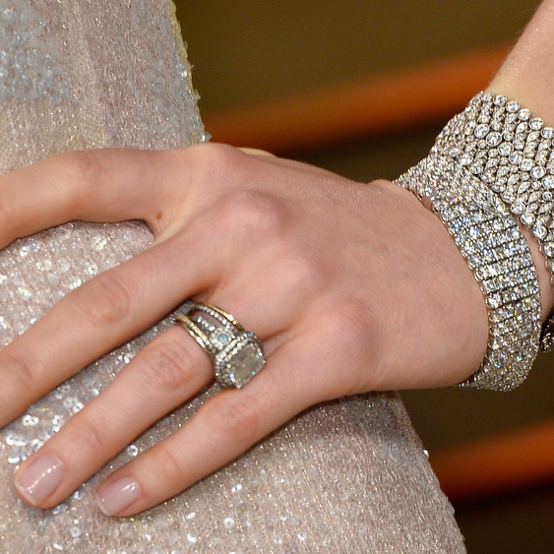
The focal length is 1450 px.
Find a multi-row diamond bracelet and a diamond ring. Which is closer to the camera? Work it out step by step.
Multi-row diamond bracelet: at (539, 201), depth ~ 44.1 cm
Diamond ring: at (223, 343), depth ~ 37.5 cm
Comparison: 37.5 < 44.1
Closer to the camera: diamond ring
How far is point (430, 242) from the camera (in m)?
0.425
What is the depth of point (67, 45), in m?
0.388
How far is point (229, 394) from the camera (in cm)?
37.9
